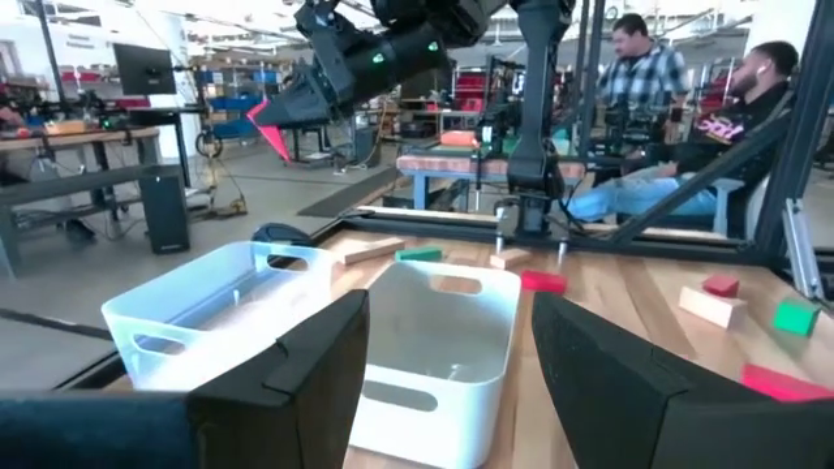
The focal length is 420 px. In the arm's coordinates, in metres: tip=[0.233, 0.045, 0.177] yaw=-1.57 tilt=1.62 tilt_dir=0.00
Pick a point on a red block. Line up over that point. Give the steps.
Red block: pixel (789, 390)
Going straight down, the gripper lands: below the picture
Error right in the picture ~ 0.293 m
Error up in the picture ~ 0.193 m
Picture right, in the arm's axes = (cos(yaw), sin(yaw)) = (cos(-1.57), sin(-1.57)) = (0.001, -1.000)
Picture up, in the arm's axes = (-sin(yaw), cos(yaw)) = (1.000, 0.001)
Move = error right * picture right + error up * picture up = 0.293 * (0.001, -1.000) + 0.193 * (1.000, 0.001) = (0.193, -0.293) m
Target = tip + move = (0.233, 0.045) + (0.193, -0.293) = (0.426, -0.248) m
Length of the move = sqrt(0.193**2 + (-0.293)**2) = 0.351 m
Lined up already (within 0.02 m)? 0.351 >= 0.02, so no
